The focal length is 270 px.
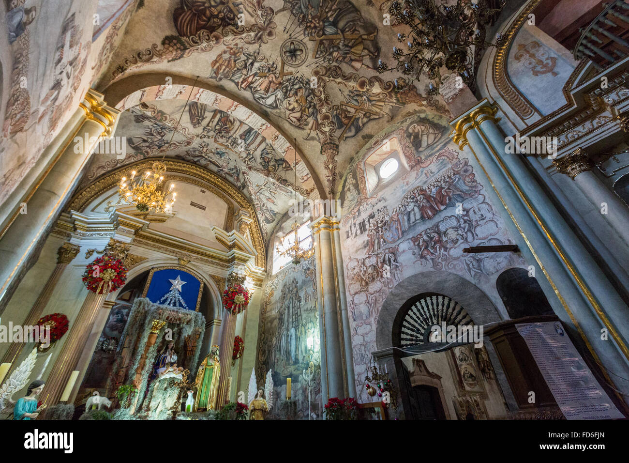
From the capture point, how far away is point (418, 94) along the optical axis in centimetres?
725

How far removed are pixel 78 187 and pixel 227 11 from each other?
7.54m

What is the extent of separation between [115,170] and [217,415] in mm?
9307

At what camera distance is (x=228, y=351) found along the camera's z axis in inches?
378

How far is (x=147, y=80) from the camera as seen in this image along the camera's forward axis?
6.96 metres

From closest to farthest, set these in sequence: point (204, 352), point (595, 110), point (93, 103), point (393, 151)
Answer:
point (595, 110) < point (93, 103) < point (393, 151) < point (204, 352)

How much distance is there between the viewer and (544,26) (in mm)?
5176

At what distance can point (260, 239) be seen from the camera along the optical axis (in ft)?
42.3

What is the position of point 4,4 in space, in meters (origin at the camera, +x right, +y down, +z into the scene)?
(-2.23, -1.64, 1.97)

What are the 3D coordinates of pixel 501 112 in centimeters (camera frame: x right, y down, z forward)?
(366, -233, 534)

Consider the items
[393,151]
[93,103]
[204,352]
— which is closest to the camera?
[93,103]

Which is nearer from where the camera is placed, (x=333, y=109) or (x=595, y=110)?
(x=595, y=110)

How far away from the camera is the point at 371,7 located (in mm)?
6992

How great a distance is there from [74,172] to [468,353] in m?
7.25

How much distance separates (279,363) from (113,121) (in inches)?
316

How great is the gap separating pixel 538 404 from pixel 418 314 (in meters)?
2.71

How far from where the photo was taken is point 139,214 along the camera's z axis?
988cm

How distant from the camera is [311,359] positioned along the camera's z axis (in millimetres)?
7875

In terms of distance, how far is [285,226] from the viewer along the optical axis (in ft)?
39.8

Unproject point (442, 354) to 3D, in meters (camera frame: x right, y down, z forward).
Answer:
(2.38, 2.28, 5.08)

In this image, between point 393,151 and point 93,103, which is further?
point 393,151

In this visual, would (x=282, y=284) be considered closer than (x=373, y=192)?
No

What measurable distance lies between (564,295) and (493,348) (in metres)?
1.24
